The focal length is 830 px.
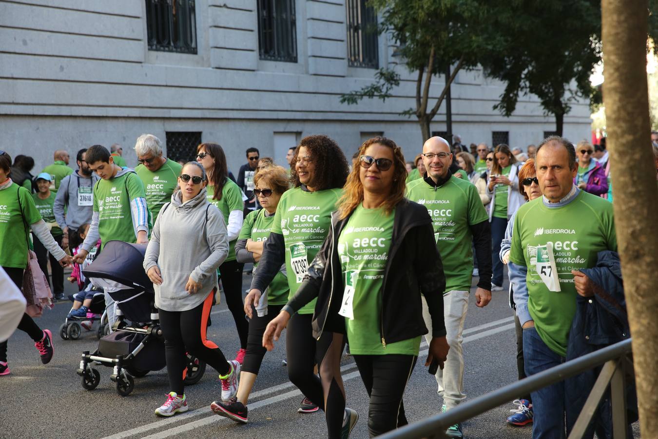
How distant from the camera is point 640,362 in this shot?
223 cm

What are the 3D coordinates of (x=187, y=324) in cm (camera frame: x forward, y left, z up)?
(584, 99, -73)

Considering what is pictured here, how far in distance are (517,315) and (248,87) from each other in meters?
16.7

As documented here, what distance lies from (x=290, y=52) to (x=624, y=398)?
1961 cm

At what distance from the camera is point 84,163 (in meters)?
11.2

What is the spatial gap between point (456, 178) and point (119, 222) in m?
3.57

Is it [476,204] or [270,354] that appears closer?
[476,204]

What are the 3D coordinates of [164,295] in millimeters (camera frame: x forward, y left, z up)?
(5871, 1158, -535)

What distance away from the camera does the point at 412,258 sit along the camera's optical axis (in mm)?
3928

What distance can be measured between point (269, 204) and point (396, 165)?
86.0 inches

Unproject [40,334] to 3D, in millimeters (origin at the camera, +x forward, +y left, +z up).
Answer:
(7320, 2537, -1010)

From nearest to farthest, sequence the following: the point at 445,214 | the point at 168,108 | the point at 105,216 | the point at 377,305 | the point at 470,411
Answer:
1. the point at 470,411
2. the point at 377,305
3. the point at 445,214
4. the point at 105,216
5. the point at 168,108

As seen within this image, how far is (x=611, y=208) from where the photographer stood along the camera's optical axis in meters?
4.07

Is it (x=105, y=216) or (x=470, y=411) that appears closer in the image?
(x=470, y=411)

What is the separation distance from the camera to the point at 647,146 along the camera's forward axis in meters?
2.09

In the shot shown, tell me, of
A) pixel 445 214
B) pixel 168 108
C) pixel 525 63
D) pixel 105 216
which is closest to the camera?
pixel 445 214

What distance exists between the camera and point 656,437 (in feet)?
7.50

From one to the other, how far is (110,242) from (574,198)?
13.5 feet

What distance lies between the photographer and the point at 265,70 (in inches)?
835

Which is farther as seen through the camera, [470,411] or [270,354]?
[270,354]

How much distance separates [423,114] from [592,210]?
16.9 meters

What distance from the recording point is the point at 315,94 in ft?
73.9

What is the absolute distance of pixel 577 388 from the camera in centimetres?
349
